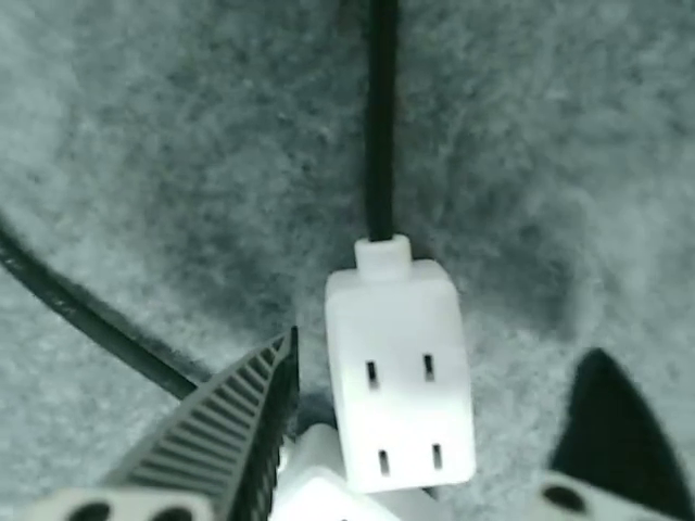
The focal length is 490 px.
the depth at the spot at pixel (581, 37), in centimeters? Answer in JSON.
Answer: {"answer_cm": 9.9}
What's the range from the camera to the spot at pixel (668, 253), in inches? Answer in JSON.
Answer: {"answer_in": 4.6}
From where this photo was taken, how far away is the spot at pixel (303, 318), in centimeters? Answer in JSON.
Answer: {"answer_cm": 12.2}
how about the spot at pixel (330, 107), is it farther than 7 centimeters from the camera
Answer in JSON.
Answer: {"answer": true}
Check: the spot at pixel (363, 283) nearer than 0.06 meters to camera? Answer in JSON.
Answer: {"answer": false}
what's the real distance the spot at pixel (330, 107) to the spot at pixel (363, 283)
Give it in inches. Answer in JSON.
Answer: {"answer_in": 1.5}
